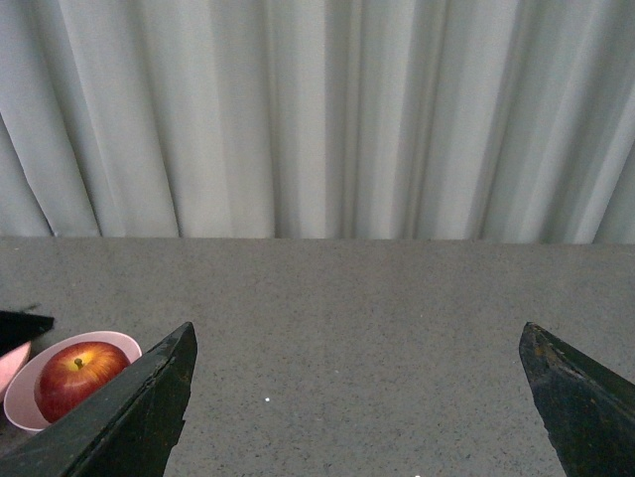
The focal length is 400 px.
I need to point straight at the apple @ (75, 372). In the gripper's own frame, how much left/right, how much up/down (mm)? Left by 221mm, then down by 200mm
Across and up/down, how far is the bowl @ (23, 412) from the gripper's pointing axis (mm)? Left by 291mm, then down by 259mm
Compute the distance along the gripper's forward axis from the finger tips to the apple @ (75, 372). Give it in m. 0.164m
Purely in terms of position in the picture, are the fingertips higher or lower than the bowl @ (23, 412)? Higher
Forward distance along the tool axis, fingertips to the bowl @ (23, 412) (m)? 0.167m
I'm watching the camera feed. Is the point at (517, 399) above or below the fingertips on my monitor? Below
